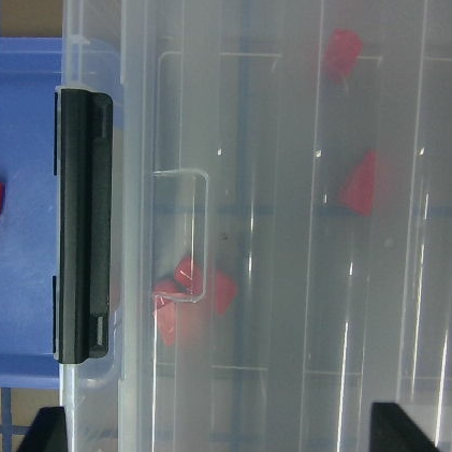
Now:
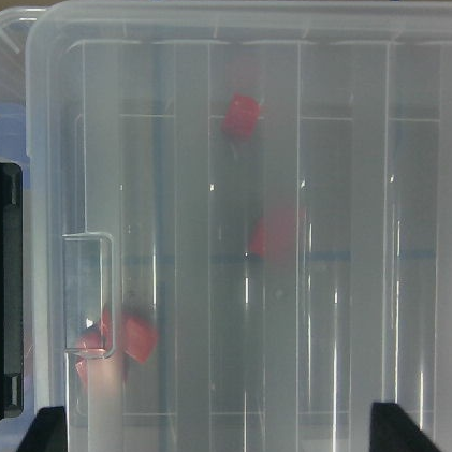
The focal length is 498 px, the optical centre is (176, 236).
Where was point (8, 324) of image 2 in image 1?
[95, 263]
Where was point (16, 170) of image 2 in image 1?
[107, 101]
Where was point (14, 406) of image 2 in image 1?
[99, 346]
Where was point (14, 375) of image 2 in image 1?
[100, 315]
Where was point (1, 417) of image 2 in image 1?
[86, 356]
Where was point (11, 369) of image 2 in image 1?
[97, 309]
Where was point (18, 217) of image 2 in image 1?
[108, 151]
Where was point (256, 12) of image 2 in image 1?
out of view
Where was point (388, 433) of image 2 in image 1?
on the gripper
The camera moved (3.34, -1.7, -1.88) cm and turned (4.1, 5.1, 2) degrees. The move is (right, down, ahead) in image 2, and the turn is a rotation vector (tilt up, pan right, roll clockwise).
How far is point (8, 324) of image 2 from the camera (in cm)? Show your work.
Same point in image 1: (95, 263)
Lens distortion: small
With the camera's turn undone = (95, 263) rotated by (-4.1, -5.1, -2) degrees = (50, 303)
Parallax in x = 50 - 8 = 42 px
Pixels from centre = 50 - 176 = -126 px
Depth = (focal length * move right - pixels from centre * move ahead) / parallax = (498 * 3.34 - (-126) * (-1.88)) / 42 = (1663.32 - 236.88) / 42 = 1426.44 / 42 = 34.0 cm
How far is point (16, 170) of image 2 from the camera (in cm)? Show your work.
Same point in image 1: (107, 101)
Lens distortion: small
With the camera's turn undone = (107, 101) rotated by (-4.1, -5.1, -2) degrees = (59, 140)
Parallax in x = 59 - 16 = 43 px
Pixels from centre = 59 - 176 = -117 px
Depth = (focal length * move right - pixels from centre * move ahead) / parallax = (498 * 3.34 - (-117) * (-1.88)) / 43 = (1663.32 - 219.96) / 43 = 1443.36 / 43 = 33.6 cm
